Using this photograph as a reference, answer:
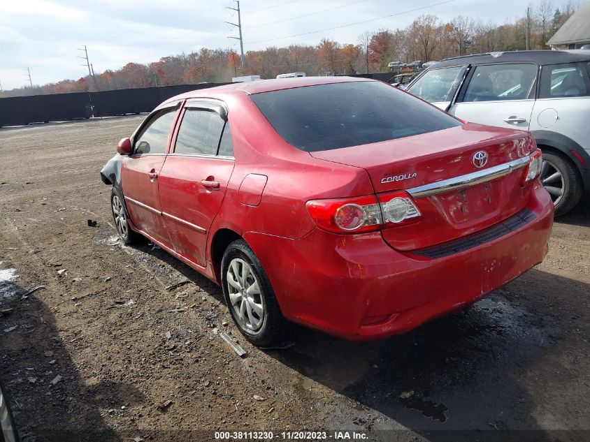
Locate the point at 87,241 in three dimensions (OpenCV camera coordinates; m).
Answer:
(-2.49, 0.25, 5.77)

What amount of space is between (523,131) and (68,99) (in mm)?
33694

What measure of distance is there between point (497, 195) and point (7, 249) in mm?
5418

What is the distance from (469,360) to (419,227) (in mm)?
1015

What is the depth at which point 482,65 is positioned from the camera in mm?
5849

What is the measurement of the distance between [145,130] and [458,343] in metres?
3.44

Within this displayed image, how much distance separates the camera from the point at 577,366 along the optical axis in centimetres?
278

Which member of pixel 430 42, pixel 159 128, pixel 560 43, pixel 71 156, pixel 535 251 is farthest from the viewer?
pixel 430 42

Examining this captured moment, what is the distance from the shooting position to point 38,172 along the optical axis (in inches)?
448

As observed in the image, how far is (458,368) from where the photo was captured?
9.27ft

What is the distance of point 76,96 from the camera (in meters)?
31.9

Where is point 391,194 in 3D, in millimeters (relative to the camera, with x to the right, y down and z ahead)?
(473, -130, 2360)

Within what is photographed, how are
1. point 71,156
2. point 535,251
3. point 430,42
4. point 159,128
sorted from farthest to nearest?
point 430,42, point 71,156, point 159,128, point 535,251

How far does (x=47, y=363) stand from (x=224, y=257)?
4.46 feet

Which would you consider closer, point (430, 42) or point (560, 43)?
point (560, 43)

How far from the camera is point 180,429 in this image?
8.32 ft

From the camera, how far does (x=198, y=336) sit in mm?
3431

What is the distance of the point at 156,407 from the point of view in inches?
107

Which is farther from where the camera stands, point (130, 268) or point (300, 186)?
point (130, 268)

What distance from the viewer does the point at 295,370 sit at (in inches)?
117

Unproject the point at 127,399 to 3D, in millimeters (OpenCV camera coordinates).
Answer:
(-973, 1037, 2806)

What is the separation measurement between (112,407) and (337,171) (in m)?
1.83

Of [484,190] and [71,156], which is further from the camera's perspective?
[71,156]
